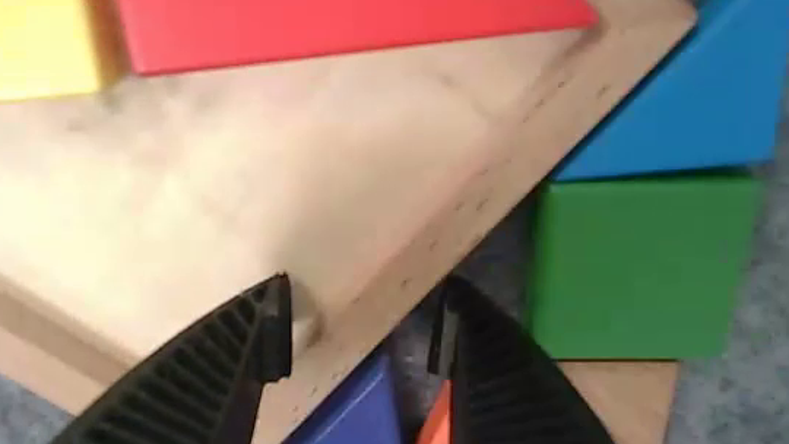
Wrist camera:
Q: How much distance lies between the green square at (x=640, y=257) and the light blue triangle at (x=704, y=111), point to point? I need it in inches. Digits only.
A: 1.0
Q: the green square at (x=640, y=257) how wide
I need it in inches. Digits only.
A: 1.4
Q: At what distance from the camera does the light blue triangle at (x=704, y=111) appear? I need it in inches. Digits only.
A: 4.0
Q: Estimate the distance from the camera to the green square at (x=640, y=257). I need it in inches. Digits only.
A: 4.5
